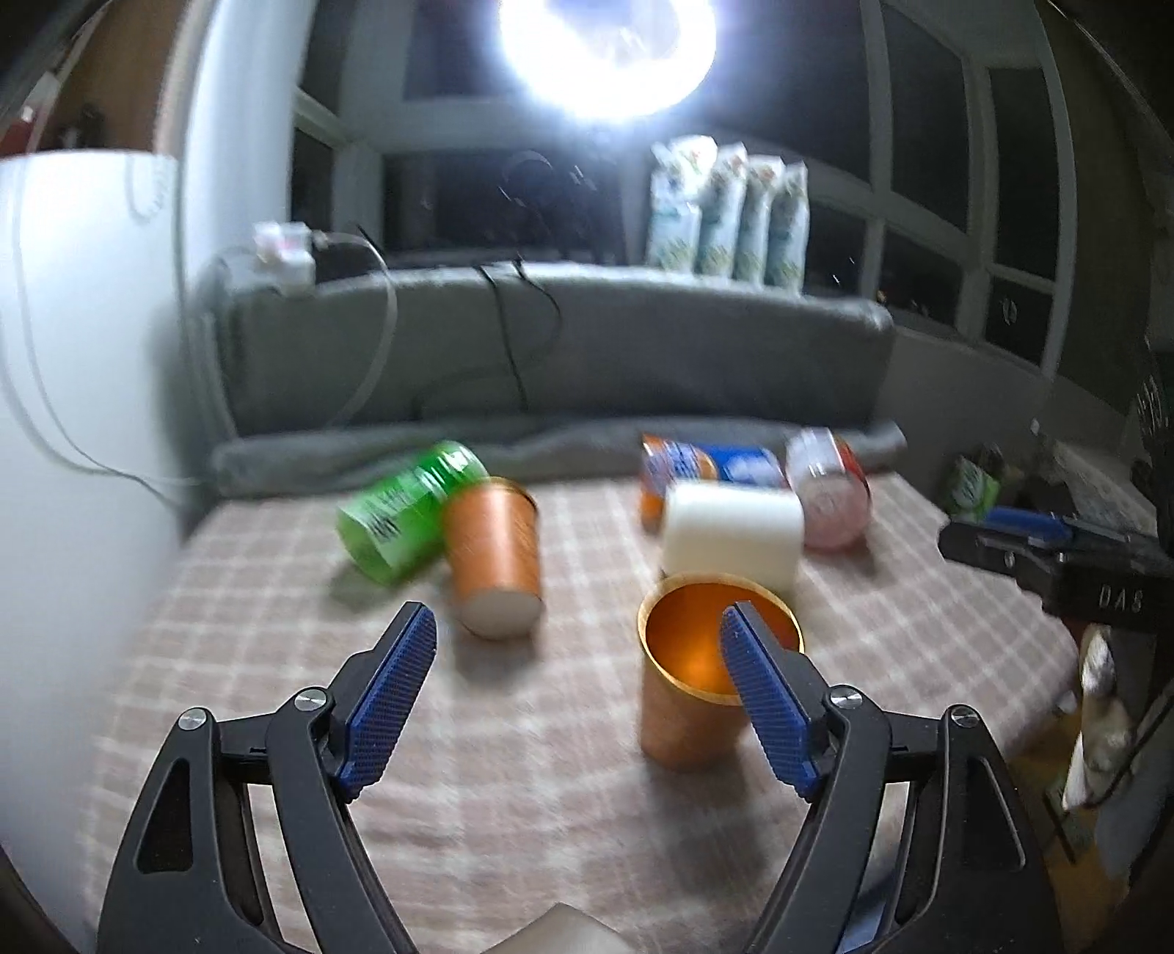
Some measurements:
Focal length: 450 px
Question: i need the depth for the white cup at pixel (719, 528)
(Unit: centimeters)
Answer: 29.2cm

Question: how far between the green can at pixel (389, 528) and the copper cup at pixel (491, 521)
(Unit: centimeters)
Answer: 7.3cm

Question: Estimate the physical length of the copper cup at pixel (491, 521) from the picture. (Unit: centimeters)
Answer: 10.4cm

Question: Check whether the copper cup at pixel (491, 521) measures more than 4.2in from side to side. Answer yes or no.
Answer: no

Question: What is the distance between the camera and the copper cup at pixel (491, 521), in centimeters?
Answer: 28.0cm

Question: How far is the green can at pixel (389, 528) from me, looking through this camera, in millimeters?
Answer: 286mm

